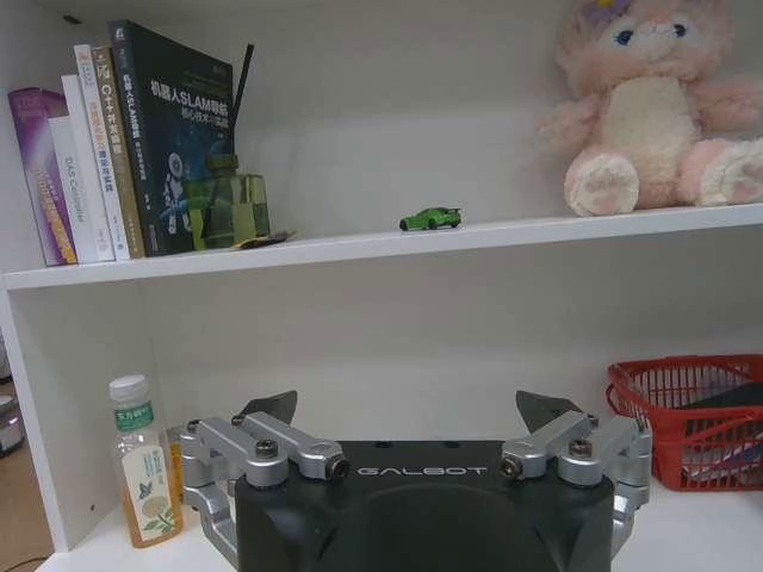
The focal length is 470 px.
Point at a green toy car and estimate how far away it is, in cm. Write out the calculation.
Position in the image: (429, 217)
Opposite edges: (400, 221), (461, 216)
Apparent size = sqrt((461 - 400)**2 + (221 - 216)**2) = 61 px
True size ~ 7.5 cm
Distance from the camera = focal length * true size / apparent size = 470 * 7.5 / 61 = 57.8 cm
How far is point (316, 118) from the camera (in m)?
0.678
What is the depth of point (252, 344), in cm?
74.8
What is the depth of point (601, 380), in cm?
71.0
